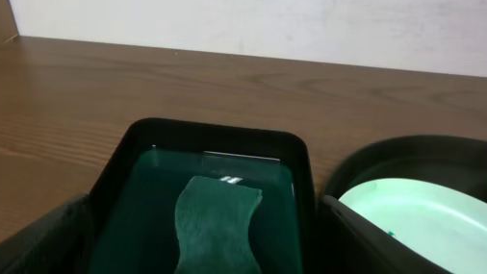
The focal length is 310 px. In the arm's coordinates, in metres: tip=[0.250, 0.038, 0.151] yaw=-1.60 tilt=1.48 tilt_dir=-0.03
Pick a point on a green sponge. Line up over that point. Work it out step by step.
Green sponge: pixel (218, 226)
Going straight down, the gripper lands: below the image
Error right in the image: about 0.015 m
Error up in the image: about 0.094 m
Image right, in the arm's axes = (cos(yaw), sin(yaw)) = (cos(-1.60), sin(-1.60)) = (-0.029, -1.000)
Image up, in the arm's axes = (-sin(yaw), cos(yaw)) = (1.000, -0.029)
Move = error right * image right + error up * image up = 0.015 * (-0.029, -1.000) + 0.094 * (1.000, -0.029) = (0.094, -0.018) m
New position = tip + move = (0.250, 0.038) + (0.094, -0.018) = (0.344, 0.020) m
Length of the move = sqrt(0.094^2 + (-0.018)^2) = 0.096 m
Lined up already (within 0.02 m)? 0.096 >= 0.02, so no
